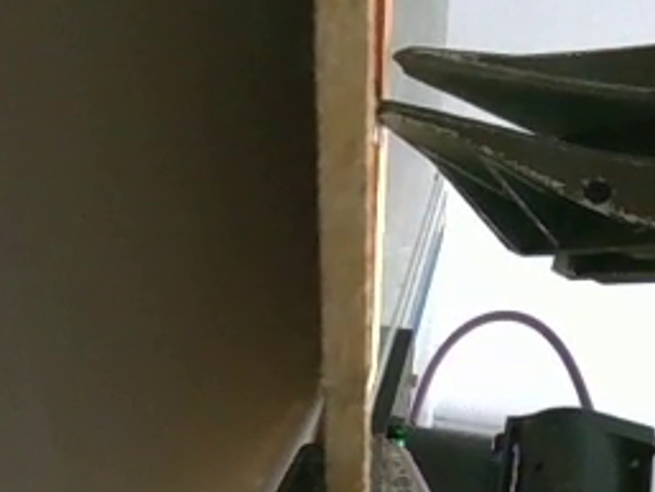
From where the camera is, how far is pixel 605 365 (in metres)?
0.923

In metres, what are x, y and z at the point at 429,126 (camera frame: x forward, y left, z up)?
(0.374, -0.034, 0.039)

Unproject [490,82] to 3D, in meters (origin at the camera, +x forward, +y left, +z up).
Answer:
(0.376, -0.055, 0.054)

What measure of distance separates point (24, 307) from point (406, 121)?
0.218 meters

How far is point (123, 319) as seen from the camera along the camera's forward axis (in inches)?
8.62

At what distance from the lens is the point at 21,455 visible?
18.4cm

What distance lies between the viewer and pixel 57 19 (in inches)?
7.00

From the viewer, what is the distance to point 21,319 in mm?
179

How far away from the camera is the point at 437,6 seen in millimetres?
671

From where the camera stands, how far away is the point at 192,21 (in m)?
0.232

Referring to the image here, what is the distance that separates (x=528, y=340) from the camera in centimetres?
92.5

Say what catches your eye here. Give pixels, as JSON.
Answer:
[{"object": "thin board", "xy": [363, 439]}]
